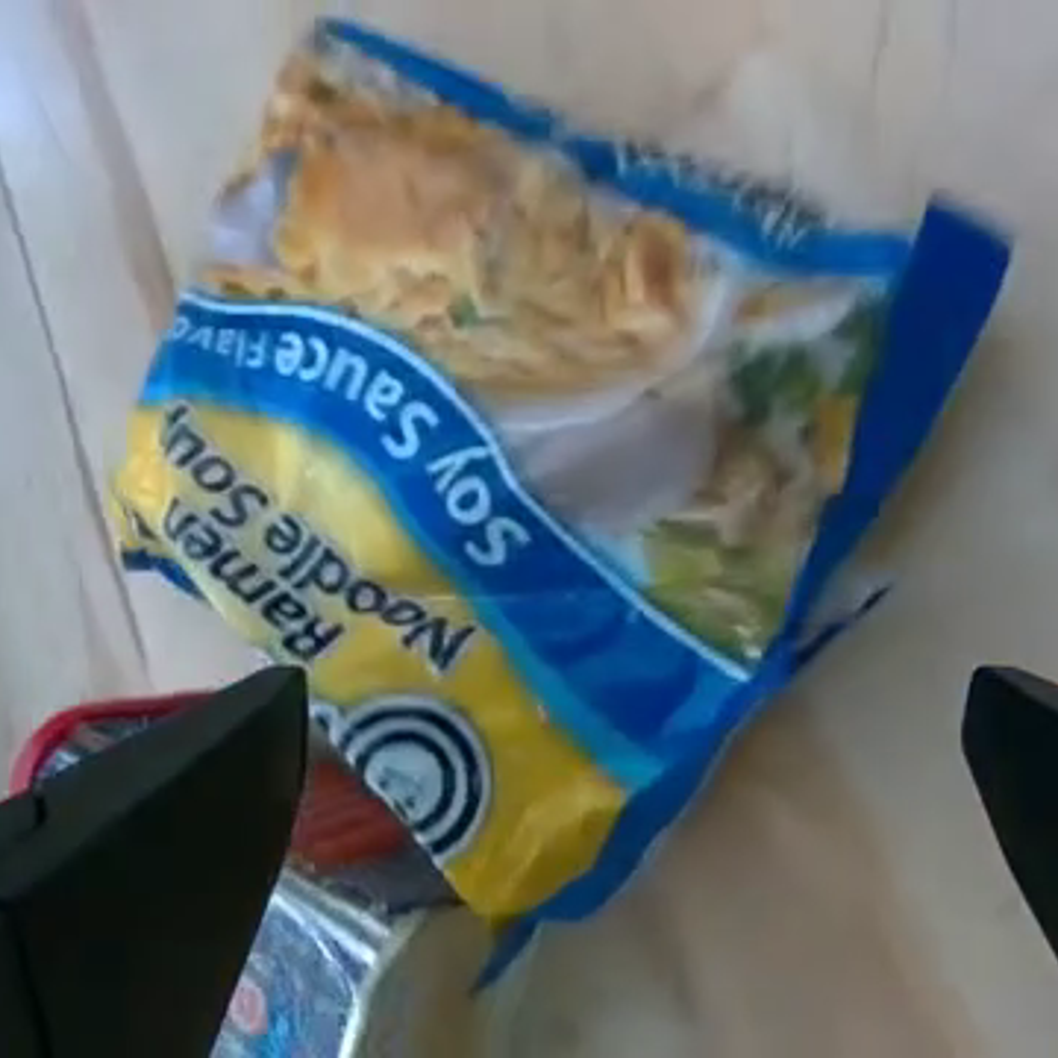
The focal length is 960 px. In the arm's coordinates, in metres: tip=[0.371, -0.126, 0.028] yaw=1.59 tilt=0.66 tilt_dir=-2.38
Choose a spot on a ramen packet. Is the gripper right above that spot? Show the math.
Ramen packet: pixel (545, 383)
Where the gripper would land: (702, 698)
Error right in the image ≈ -0.020 m
Error up in the image ≈ 0.043 m
Image right, in the arm's axes = (cos(yaw), sin(yaw)) = (cos(1.59), sin(1.59)) = (-0.019, 1.000)
Image up, in the arm's axes = (-sin(yaw), cos(yaw)) = (-1.000, -0.019)
Move = error right × image right + error up × image up = -0.020 × (-0.019, 1.000) + 0.043 × (-1.000, -0.019) = (-0.043, -0.021) m
Target = tip + move = (0.371, -0.126) + (-0.043, -0.021) = (0.328, -0.147) m
Length of the move = √((-0.043)² + (-0.021)²) = 0.048 m
Lined up (within 0.02 m)? 0.048 ≥ 0.02, so no
